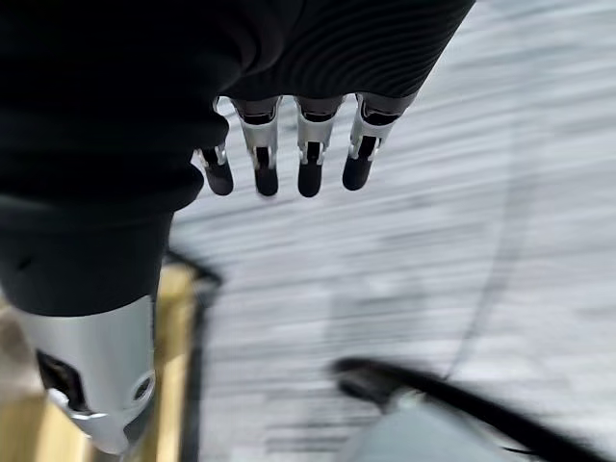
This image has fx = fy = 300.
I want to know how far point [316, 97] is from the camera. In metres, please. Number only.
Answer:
0.088
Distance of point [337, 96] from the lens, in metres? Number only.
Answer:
0.090
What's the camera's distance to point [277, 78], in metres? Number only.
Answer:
0.078
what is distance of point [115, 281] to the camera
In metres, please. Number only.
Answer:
0.063
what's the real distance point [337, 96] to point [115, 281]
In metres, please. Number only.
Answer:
0.077
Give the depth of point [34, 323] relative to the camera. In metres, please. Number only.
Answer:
0.064
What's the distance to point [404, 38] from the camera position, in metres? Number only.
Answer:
0.068
